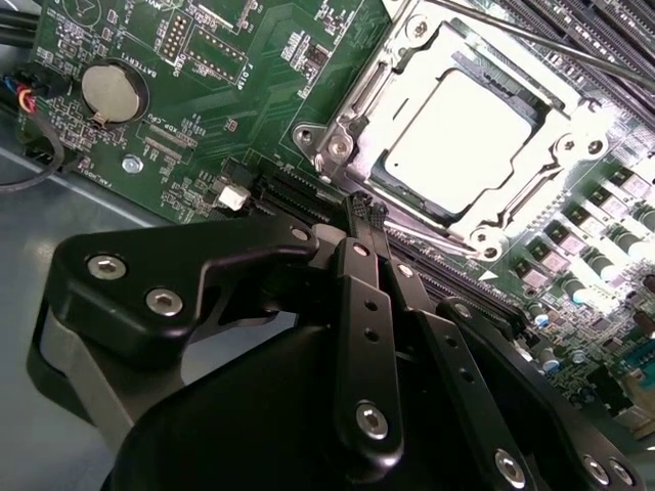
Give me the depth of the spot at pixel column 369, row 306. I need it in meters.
0.096 meters
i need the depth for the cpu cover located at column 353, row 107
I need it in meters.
0.141 meters
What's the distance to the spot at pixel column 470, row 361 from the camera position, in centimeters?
9.2 centimeters
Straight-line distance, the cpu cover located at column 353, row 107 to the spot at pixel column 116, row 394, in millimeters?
113 millimeters
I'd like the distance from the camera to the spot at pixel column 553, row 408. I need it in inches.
3.5 inches
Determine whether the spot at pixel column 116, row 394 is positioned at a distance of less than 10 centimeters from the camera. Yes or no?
Yes
